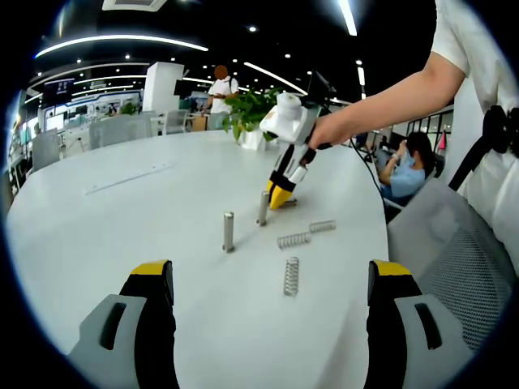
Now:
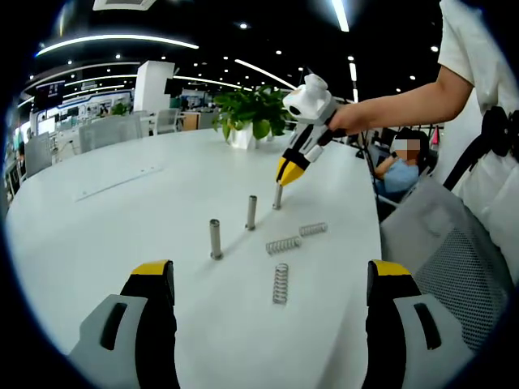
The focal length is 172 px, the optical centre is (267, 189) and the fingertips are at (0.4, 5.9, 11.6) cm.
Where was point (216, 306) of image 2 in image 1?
[225, 299]
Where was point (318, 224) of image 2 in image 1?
[327, 221]
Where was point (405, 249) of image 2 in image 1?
[411, 248]
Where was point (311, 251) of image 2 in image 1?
[321, 247]
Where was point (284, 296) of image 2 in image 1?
[294, 288]
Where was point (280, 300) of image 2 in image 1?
[290, 292]
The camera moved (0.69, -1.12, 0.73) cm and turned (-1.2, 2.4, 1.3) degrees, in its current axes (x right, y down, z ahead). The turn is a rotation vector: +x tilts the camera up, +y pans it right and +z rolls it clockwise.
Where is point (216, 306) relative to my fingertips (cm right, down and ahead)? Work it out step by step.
Match in image 1: (225, 299)
Lens distortion: too large to triangulate
Depth by eye ≈ 14.5 cm
Right of the camera ≈ -5.4 cm
Down from the camera ≈ 12.4 cm
From the fingertips = (right, down, depth) - fingertips = (-5.4, 12.4, 14.5) - (0.4, 5.9, 11.6) = (-5.8, 6.5, 2.9) cm
Between the fingers? no
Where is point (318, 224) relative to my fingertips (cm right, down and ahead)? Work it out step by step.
Match in image 1: (327, 221)
Lens distortion: small
Corrected for the turn = (327, 221) rotated by (1.2, -2.4, -1.3) degrees = (319, 216)
Shift in y = 216 - 224 = -8 px, too small to triangulate
Depth by eye ≈ 29.3 cm
Right of the camera ≈ 9.1 cm
Down from the camera ≈ 6.1 cm
From the fingertips = (right, down, depth) - fingertips = (9.1, 6.1, 29.3) - (0.4, 5.9, 11.6) = (8.7, 0.2, 17.7) cm
Between the fingers? no
